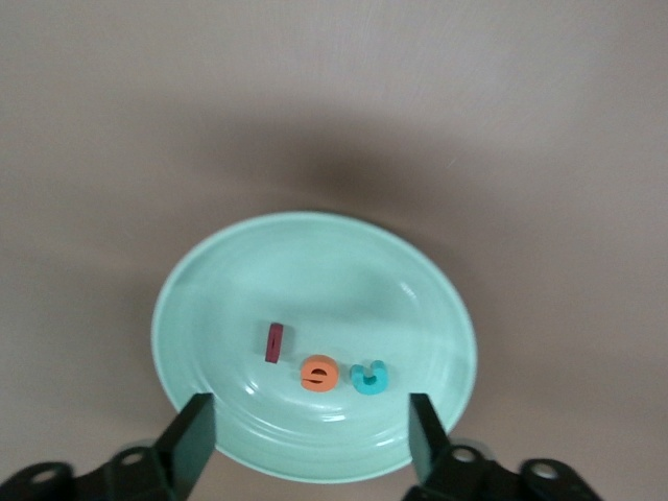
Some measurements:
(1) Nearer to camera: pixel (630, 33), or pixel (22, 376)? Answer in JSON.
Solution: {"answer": "pixel (630, 33)"}
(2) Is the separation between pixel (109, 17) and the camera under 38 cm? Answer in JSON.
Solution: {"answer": true}
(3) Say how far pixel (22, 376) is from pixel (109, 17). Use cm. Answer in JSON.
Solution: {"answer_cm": 26.4}
